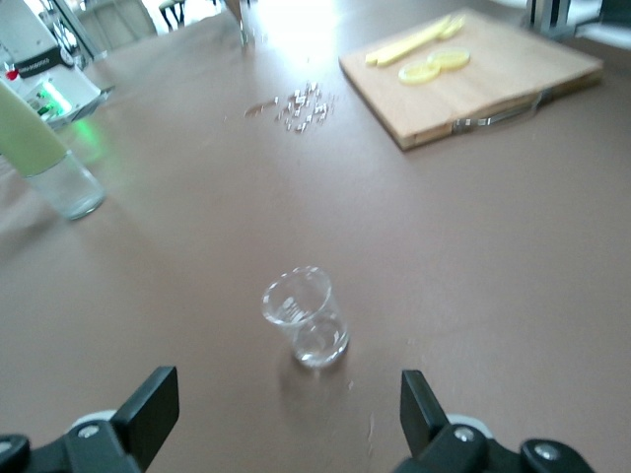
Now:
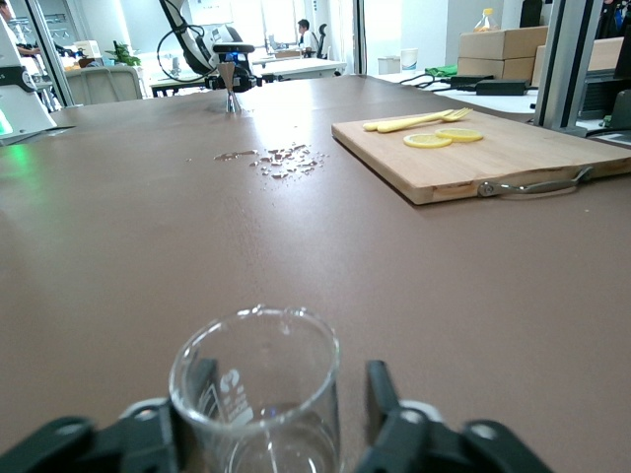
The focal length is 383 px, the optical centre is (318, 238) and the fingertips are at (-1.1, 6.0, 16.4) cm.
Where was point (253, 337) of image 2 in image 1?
[295, 282]
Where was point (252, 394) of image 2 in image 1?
[300, 306]
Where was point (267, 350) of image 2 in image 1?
[302, 287]
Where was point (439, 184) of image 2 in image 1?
[419, 130]
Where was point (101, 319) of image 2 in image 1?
[208, 273]
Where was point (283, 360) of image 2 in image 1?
[310, 290]
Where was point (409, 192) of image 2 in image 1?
[398, 138]
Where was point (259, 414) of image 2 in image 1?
[304, 315]
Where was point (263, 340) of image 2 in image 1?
[299, 283]
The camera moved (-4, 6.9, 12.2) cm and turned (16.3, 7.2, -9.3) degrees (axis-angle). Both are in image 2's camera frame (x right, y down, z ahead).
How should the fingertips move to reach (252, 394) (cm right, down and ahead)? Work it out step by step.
Same point in image 1: (300, 306)
Lens distortion: small
With the camera's turn undone = (300, 306) rotated by (-16.3, -7.2, 9.3) degrees = (225, 421)
Parallax in x = 225 - 252 = -27 px
Pixels from centre = 225 - 318 = -93 px
Depth = (focal length * move right - pixels from centre * move ahead) / parallax = (383 * (-4) - (-93) * 12.2) / (-27) = (-1532 - (-1134.6)) / (-27) = -397.4 / (-27) = 14.7 cm
Right of the camera = (x - centre x) * depth / focal length = (252 - 318) * 14.7 / 383 = -2.5 cm
Down from the camera = (y - centre y) * depth / focal length = (394 - 238) * 14.7 / 383 = 6.0 cm
Offset = (right, down, depth) - fingertips = (-2.5, 6.0, 14.7) - (-1.1, 6.0, 16.4) = (-1.4, 0.0, -1.7) cm
Between the fingers? yes
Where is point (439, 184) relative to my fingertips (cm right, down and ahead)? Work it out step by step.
Same point in image 1: (419, 130)
Lens distortion: small
With the camera's turn undone = (419, 130) rotated by (-16.3, -7.2, 9.3) degrees = (373, 255)
Parallax in y = 255 - 184 = 71 px
Pixels from centre = 255 - 238 = 17 px
Depth = (focal length * move down - pixels from centre * move ahead) / parallax = (383 * 6.9 - 17 * 12.2) / 71 = (2642.7 - 207.4) / 71 = 2435.3 / 71 = 34.3 cm
Right of the camera = (x - centre x) * depth / focal length = (439 - 318) * 34.3 / 383 = 10.8 cm
Down from the camera = (y - centre y) * depth / focal length = (184 - 238) * 34.3 / 383 = -4.8 cm
Offset = (right, down, depth) - fingertips = (10.8, -4.8, 34.3) - (-1.1, 6.0, 16.4) = (11.9, -10.8, 17.9) cm
Between the fingers? no
